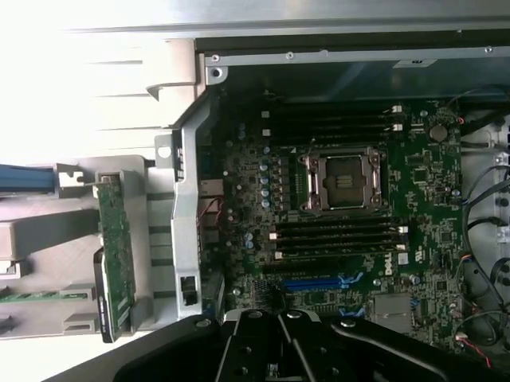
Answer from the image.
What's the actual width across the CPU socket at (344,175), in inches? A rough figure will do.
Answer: 3 in.
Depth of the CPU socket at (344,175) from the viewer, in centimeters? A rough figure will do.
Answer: 36 cm.
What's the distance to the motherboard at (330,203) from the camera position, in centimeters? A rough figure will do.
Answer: 36 cm.
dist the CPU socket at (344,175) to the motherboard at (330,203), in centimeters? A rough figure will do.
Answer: 4 cm.
